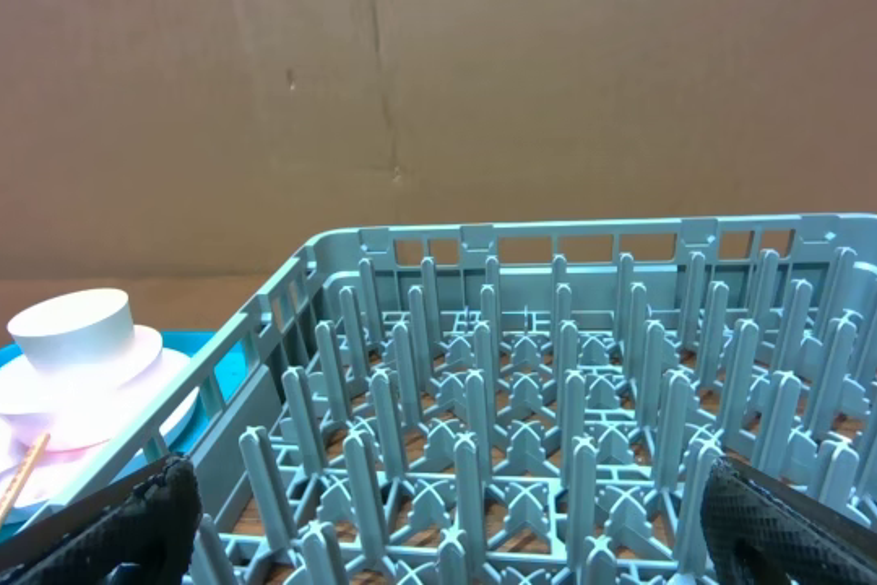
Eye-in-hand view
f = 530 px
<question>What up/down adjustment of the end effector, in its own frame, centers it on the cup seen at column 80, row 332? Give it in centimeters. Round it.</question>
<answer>10 centimeters down</answer>
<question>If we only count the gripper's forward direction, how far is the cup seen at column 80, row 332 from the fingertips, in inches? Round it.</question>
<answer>9 inches</answer>
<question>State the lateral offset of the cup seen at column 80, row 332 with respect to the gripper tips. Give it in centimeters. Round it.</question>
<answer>25 centimeters left</answer>
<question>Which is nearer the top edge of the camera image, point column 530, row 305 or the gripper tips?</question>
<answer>point column 530, row 305</answer>
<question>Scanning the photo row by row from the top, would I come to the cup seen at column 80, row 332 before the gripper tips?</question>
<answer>yes</answer>
